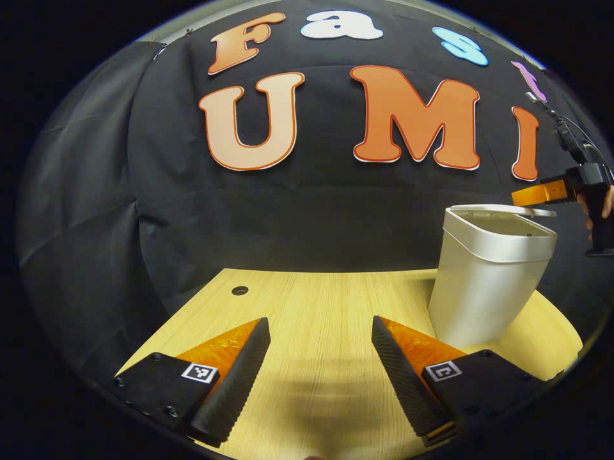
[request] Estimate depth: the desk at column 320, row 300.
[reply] Roughly 503 millimeters.
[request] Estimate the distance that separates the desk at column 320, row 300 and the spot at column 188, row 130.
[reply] Roughly 642 millimeters.
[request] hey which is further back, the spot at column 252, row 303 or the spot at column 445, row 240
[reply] The spot at column 252, row 303.
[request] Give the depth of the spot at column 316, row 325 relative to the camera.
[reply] Roughly 416 millimeters.
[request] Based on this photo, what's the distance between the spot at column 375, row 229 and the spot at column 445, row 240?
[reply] Roughly 194 millimeters.
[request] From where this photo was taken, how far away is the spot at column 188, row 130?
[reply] Roughly 435 millimeters.
